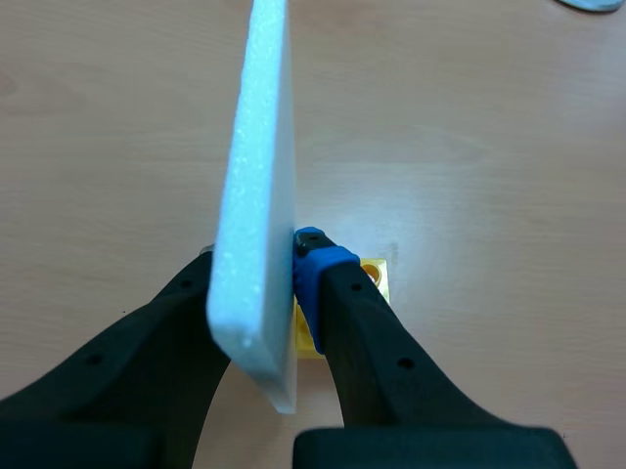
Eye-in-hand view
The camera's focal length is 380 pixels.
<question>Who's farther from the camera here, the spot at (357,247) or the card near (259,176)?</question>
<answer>the spot at (357,247)</answer>
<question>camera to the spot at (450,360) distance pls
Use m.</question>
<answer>roughly 0.165 m</answer>
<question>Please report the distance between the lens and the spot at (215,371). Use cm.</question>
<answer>roughly 10.5 cm</answer>
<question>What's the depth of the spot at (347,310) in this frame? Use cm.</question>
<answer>roughly 8.2 cm</answer>
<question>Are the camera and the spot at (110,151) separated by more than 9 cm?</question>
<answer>yes</answer>
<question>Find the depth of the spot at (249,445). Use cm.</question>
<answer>roughly 13.9 cm</answer>
